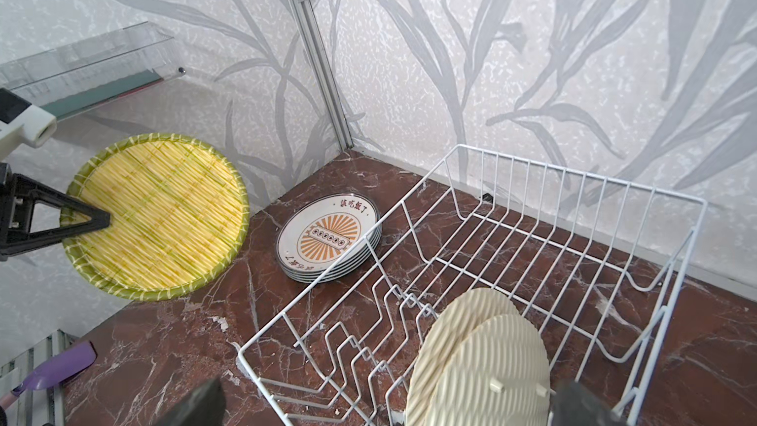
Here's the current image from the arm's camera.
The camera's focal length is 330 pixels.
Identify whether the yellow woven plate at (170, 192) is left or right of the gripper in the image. left
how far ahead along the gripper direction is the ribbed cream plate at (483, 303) ~17 centimetres
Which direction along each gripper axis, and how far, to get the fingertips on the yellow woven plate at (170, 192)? 25 centimetres left, then 7 centimetres down, then 29 centimetres forward
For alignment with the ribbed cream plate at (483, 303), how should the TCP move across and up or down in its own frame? 9 centimetres right, then 12 centimetres down
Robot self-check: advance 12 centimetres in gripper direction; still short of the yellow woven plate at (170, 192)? yes
